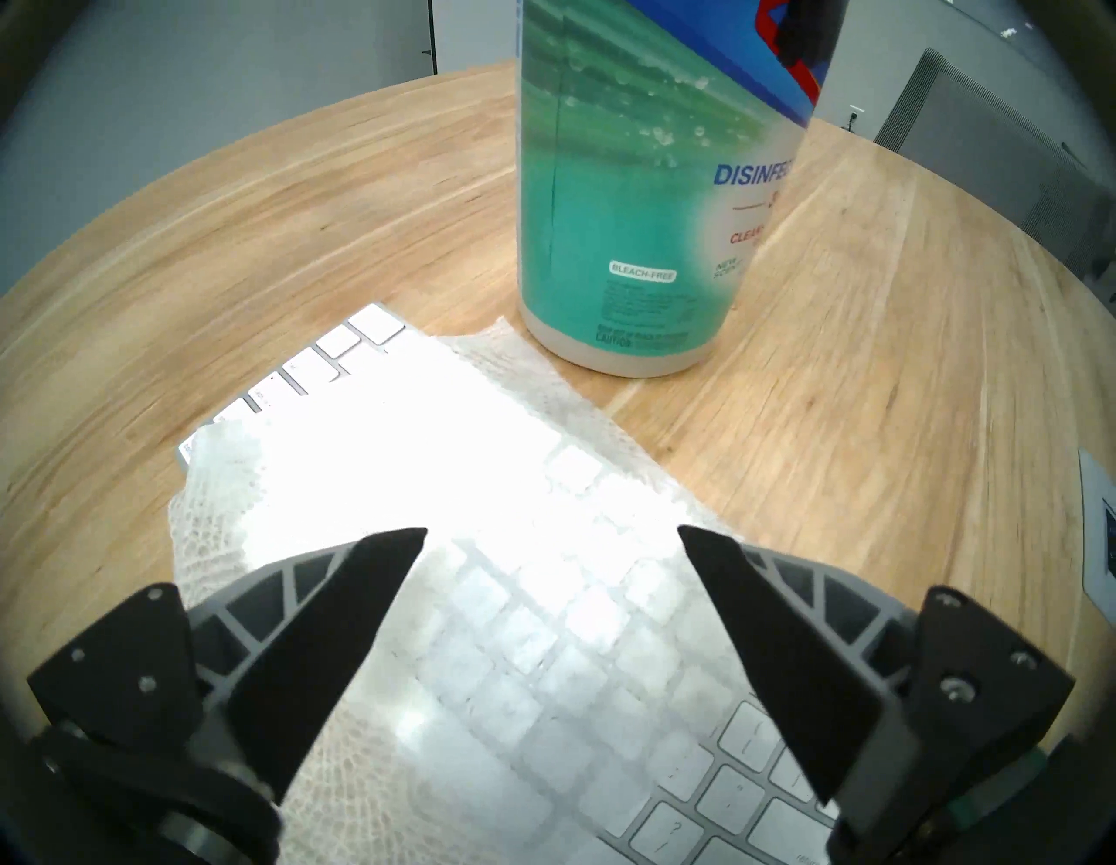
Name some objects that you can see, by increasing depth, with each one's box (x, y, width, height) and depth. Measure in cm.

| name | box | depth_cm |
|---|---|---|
| disinfecting wipes canister | [518, 0, 328, 376] | 11.3 |
| white keyboard | [177, 304, 245, 164] | 18.9 |

